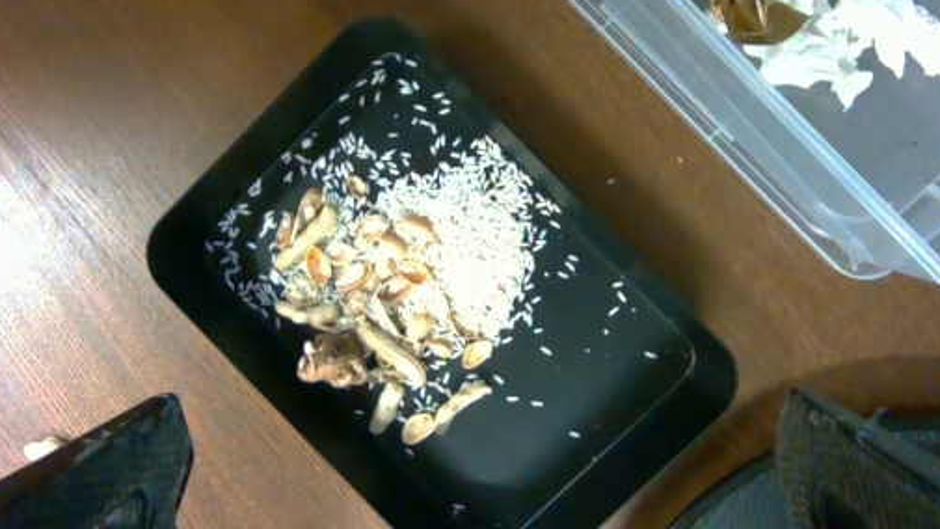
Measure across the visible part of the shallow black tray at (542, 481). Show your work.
True size ≈ 27.3 cm
Edges: (251, 127), (624, 499)
Size in the image = √((624 - 251)² + (499 - 127)²) = 527 px
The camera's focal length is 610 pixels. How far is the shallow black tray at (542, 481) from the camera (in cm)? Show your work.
Distance = focal length · true size / size in the image = 610 · 27.3 / 527 = 31.6 cm
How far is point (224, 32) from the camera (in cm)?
34.9
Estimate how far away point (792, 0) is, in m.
0.30
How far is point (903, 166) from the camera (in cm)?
32.5
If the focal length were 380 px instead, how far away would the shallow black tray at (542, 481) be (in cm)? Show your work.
Distance = focal length · true size / size in the image = 380 · 27.3 / 527 = 19.7 cm
